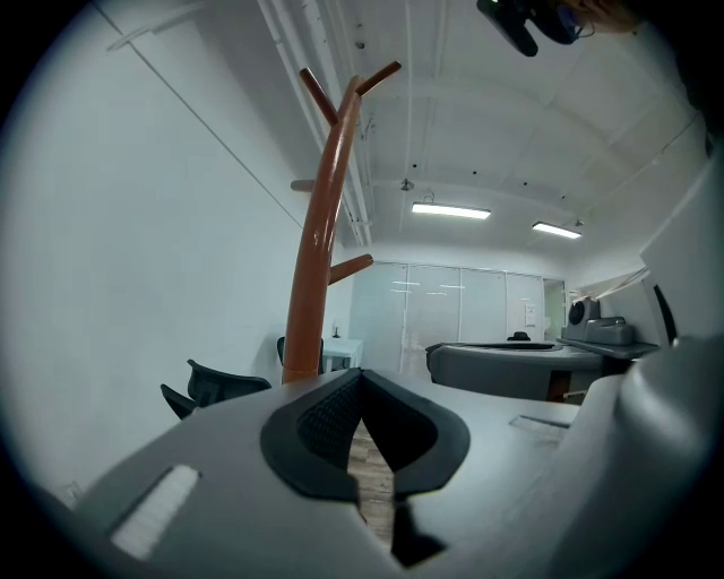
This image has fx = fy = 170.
Depth reading at pixel (394, 346)? Answer in feet.
~10.0 ft.
Depth reading at pixel (257, 192)? Answer in feet.
~3.4 ft.
Depth reading at pixel (506, 321)? Answer in feet.
~9.0 ft.
Depth reading at pixel (380, 239)? Answer in feet.
~11.3 ft.
Depth reading at pixel (296, 137)? Answer in feet.
~4.3 ft.
Depth reading at pixel (506, 303)? Answer in feet.
~9.2 ft.
How much distance separates the camera from pixel (342, 219)? Answer in feet.
~10.3 ft.
How much is the distance from pixel (342, 219) to pixel (394, 346)? Answer in feet.
~8.6 ft.
